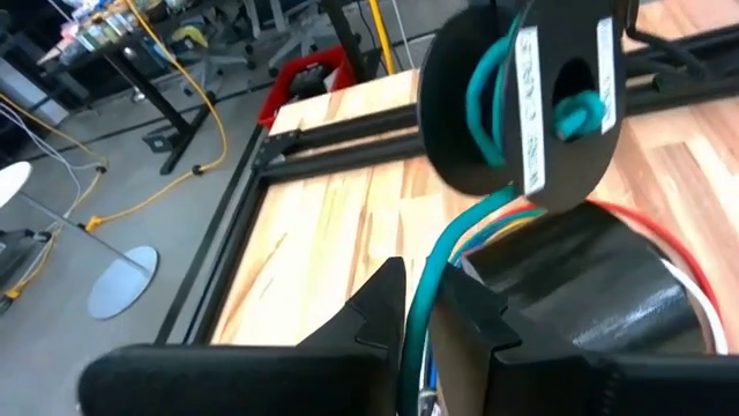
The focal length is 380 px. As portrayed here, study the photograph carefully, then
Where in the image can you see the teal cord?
(452, 232)

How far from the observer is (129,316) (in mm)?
1666

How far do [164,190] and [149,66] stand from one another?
1806 millimetres

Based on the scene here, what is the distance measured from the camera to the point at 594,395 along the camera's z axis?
0.114 ft

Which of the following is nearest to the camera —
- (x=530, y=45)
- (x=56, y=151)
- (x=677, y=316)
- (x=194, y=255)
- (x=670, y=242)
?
(x=530, y=45)

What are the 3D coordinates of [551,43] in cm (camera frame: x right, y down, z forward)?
(4.8, -4.5, 10.0)

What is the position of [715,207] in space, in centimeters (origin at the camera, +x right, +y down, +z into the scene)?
(24.6, -0.3, 26.6)

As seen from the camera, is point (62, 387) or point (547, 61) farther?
point (62, 387)

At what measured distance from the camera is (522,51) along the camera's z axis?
0.10 meters

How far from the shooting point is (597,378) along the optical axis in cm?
3.4

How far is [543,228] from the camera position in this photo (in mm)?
200

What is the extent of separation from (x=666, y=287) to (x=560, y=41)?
126 mm

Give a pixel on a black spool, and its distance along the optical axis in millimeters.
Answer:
(521, 94), 98 millimeters

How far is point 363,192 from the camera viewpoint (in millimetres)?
414

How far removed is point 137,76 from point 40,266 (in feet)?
4.29

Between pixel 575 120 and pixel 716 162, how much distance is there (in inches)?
10.78

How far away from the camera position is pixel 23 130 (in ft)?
11.47

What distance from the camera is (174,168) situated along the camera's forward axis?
94.58 inches

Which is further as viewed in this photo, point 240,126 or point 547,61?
point 240,126
